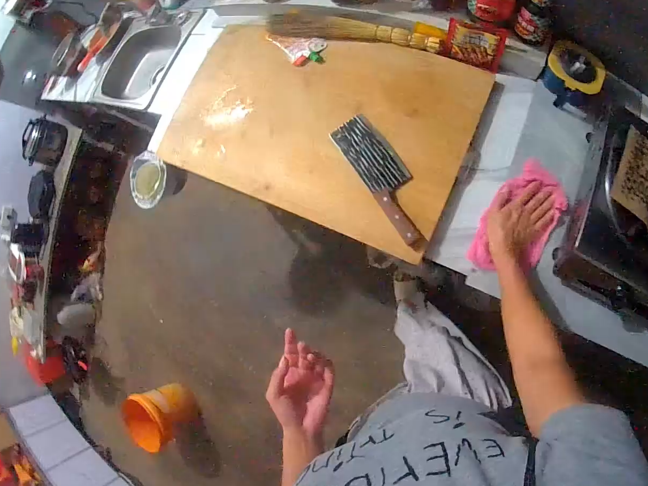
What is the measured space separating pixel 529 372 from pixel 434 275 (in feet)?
2.884

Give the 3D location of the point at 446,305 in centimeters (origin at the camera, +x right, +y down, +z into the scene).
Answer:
(44.2, 22.7, 112.3)

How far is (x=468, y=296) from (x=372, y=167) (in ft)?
2.323

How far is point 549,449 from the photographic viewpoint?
16.7cm

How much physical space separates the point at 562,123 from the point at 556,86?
0.091m

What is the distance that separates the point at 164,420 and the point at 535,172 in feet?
5.895

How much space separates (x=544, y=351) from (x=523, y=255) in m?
0.252

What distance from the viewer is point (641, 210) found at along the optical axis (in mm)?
352

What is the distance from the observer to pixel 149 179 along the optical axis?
880 millimetres

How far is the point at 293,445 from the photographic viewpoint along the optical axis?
39.0 centimetres

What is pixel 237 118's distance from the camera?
2.448 ft

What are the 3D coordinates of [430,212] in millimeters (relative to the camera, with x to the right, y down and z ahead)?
(195, -57, 583)

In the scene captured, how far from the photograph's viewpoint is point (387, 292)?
4.085ft

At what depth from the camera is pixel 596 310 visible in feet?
1.480

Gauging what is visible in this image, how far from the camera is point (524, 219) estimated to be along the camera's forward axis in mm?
510

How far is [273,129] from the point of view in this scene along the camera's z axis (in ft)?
2.340

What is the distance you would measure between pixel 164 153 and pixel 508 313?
0.917m

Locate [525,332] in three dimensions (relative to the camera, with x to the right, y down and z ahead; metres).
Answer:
(0.260, 0.115, 0.360)
